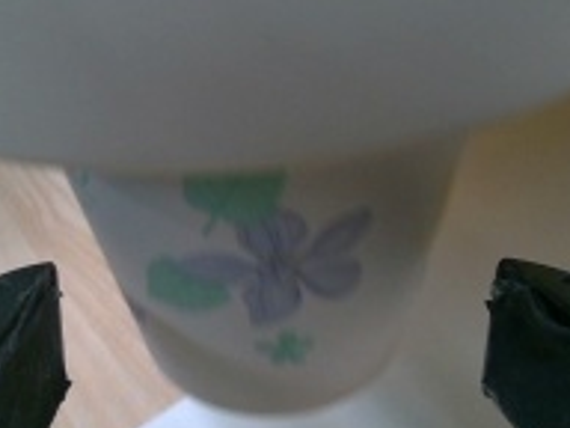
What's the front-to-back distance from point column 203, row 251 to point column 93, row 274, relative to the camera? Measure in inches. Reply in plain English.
How much farther point column 93, row 274 is than point column 203, row 251 from the camera: 7.7 in.
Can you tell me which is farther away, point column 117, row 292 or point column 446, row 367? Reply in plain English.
Comparing point column 446, row 367 and point column 117, row 292, the more distant object is point column 117, row 292.
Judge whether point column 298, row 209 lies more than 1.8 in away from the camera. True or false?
true
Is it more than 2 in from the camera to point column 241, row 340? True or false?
true
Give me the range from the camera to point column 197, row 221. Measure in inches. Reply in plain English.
As far as I can tell, point column 197, row 221 is 3.1 in from the camera.
